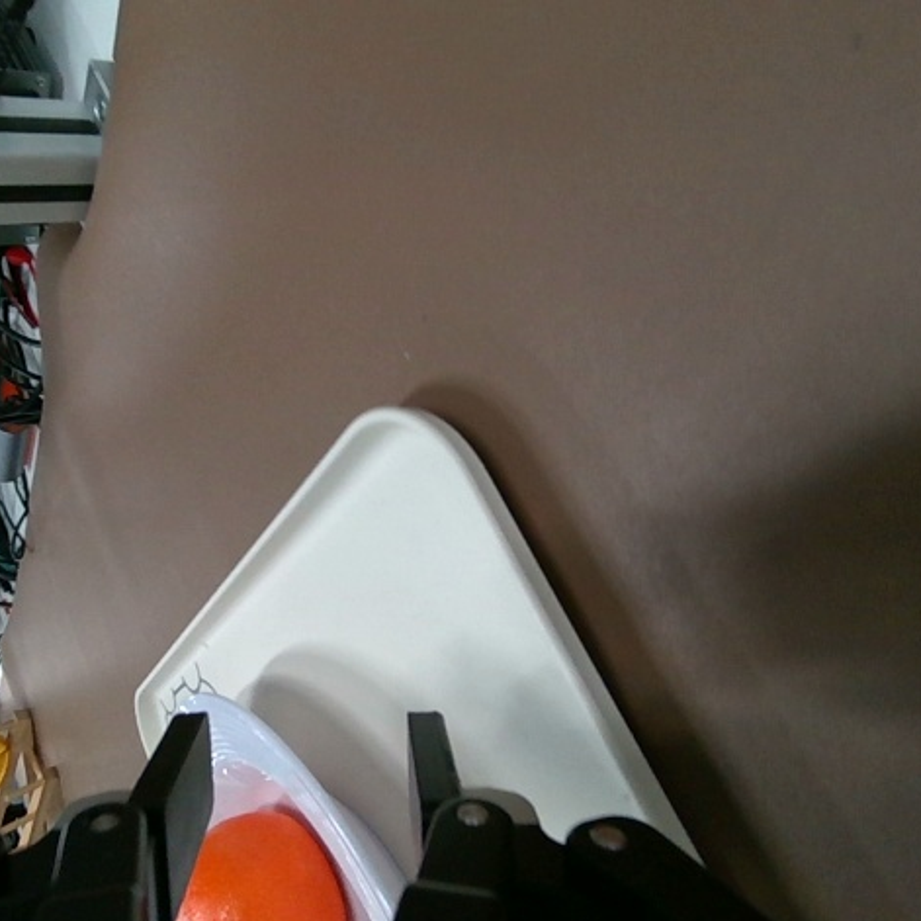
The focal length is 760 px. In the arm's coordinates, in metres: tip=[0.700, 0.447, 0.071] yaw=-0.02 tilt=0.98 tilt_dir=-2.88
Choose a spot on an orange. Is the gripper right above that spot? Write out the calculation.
Orange: at (263, 878)
Going straight down, the gripper lands at: (515, 648)
Error right in the picture ≈ -0.082 m
Error up in the picture ≈ -0.131 m
Picture right, in the arm's axes = (cos(yaw), sin(yaw)) = (cos(-0.02), sin(-0.02)) = (1.000, -0.020)
Picture up, in the arm's axes = (-sin(yaw), cos(yaw)) = (0.020, 1.000)
Move = error right * picture right + error up * picture up = -0.082 * (1.000, -0.020) + (-0.131) * (0.020, 1.000) = (-0.085, -0.129) m
Goal = tip + move = (0.700, 0.447) + (-0.085, -0.129) = (0.615, 0.318) m
Length of the move = sqrt((-0.085)^2 + (-0.129)^2) = 0.154 m
Lined up (within 0.02 m)? 0.154 >= 0.02, so no
